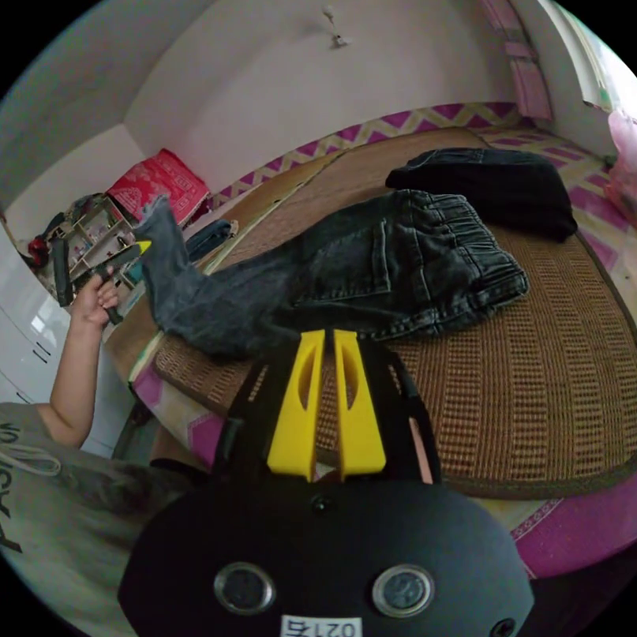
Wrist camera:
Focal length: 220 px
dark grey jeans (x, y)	<359, 271>
